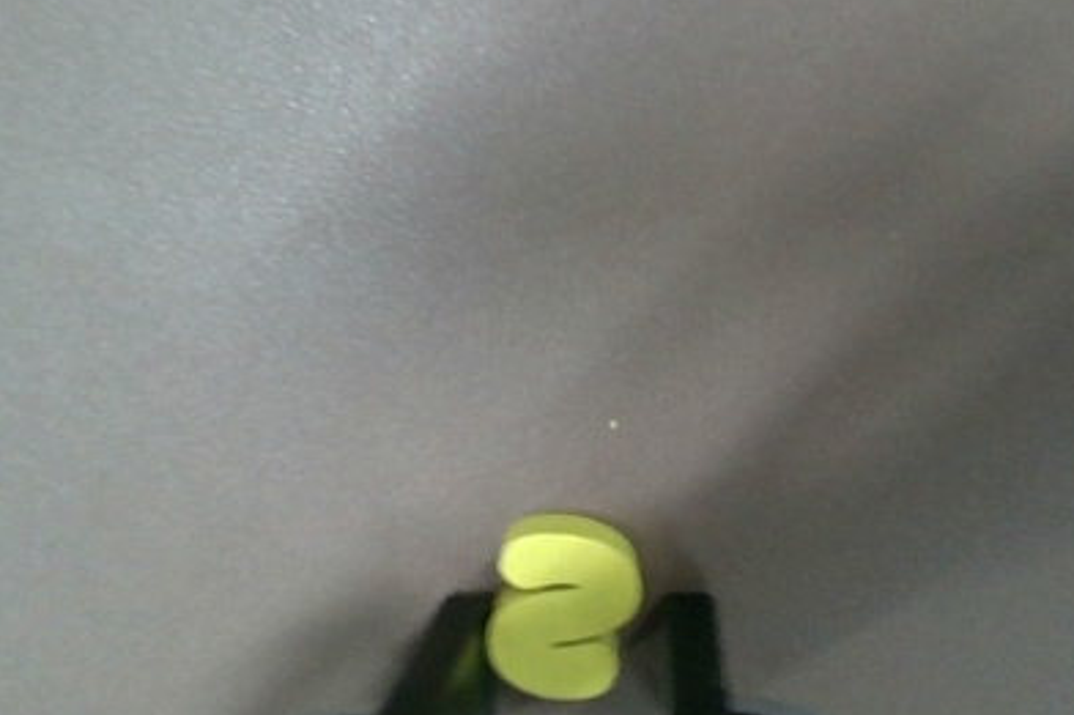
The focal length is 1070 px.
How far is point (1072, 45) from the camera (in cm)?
14.5
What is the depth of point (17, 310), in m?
0.15
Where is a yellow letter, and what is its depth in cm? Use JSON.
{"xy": [565, 604], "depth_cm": 14.6}
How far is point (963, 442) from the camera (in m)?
0.15
